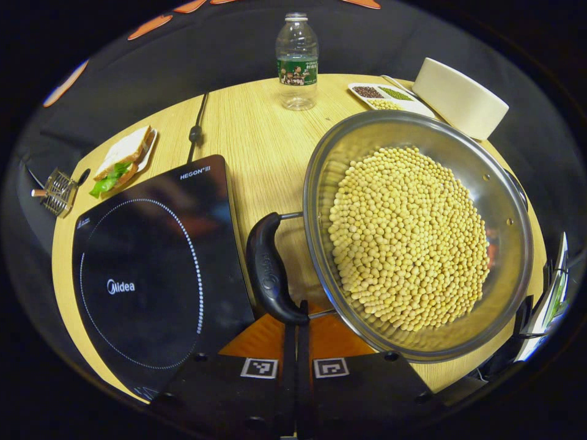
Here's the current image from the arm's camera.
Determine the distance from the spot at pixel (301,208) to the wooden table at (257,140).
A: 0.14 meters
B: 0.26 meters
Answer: A
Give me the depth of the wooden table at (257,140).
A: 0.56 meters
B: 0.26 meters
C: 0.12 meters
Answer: B
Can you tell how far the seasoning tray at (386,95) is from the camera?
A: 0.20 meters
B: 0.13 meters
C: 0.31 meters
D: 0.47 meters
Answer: C
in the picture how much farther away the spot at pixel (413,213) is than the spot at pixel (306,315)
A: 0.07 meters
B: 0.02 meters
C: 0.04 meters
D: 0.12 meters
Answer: A
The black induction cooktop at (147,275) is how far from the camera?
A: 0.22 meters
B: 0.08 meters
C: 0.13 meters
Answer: C
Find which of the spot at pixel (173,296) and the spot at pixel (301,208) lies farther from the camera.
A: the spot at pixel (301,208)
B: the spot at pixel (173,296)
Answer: A
